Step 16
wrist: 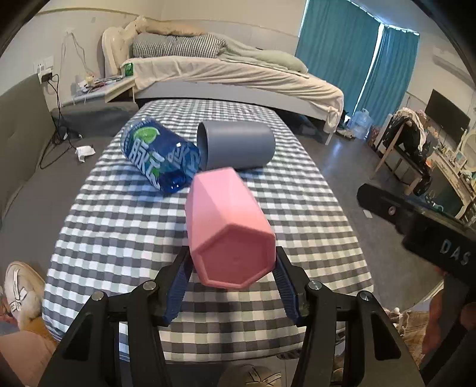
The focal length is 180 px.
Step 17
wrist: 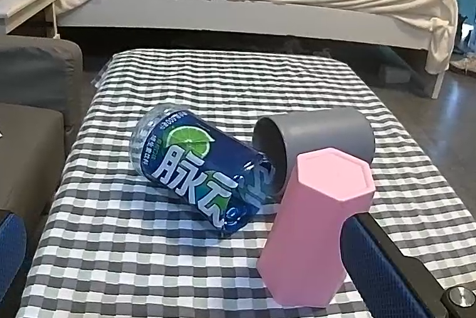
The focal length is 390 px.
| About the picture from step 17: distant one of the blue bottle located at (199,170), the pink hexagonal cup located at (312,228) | blue bottle |
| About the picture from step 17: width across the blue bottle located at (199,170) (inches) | 2 |
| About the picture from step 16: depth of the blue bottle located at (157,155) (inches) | 7 |
